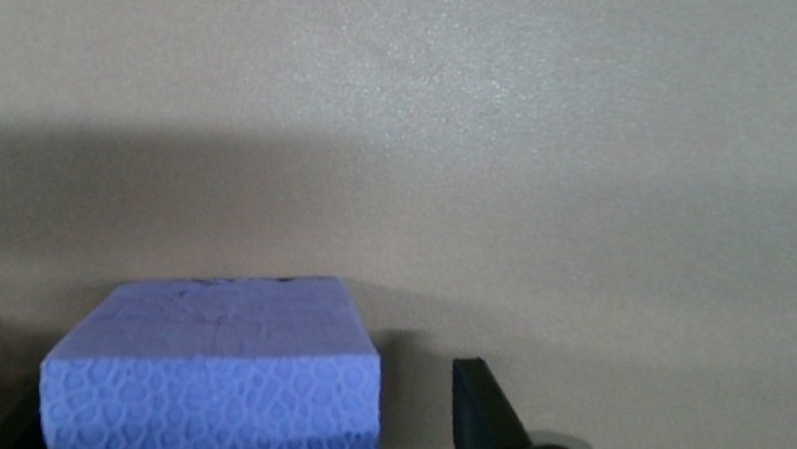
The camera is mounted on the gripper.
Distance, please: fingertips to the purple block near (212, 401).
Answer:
5.5 cm
